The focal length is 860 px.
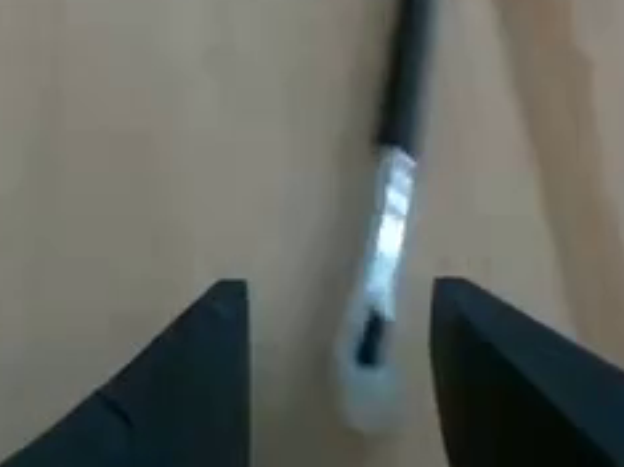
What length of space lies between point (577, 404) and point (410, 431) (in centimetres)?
4.4

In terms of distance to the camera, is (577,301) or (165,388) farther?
(577,301)

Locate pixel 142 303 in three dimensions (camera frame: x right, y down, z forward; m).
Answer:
(-0.024, 0.010, 0.120)

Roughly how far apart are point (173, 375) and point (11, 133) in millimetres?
63

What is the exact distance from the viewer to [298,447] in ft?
0.371

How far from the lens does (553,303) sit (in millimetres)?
123

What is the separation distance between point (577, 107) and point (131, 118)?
0.228 feet

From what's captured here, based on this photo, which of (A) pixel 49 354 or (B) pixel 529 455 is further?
(A) pixel 49 354

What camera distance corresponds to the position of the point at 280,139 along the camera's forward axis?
0.424 feet

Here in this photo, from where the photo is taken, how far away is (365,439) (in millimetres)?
114

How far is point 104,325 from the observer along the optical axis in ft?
0.388

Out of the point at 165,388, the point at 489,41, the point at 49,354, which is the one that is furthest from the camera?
the point at 489,41

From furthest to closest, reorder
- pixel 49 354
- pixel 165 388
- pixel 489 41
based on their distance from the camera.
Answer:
pixel 489 41, pixel 49 354, pixel 165 388

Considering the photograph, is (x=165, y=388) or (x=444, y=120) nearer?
(x=165, y=388)

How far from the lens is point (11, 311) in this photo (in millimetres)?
118

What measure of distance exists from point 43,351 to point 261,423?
0.031 m

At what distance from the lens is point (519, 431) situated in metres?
0.081

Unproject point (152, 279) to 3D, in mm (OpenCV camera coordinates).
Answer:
(-22, 6, 121)

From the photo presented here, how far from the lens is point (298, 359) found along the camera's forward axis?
0.118 m

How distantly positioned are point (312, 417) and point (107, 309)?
32 mm

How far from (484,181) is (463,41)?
0.078 ft

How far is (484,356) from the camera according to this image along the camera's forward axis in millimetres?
87

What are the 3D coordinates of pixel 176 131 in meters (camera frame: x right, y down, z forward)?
(-0.020, -0.015, 0.128)
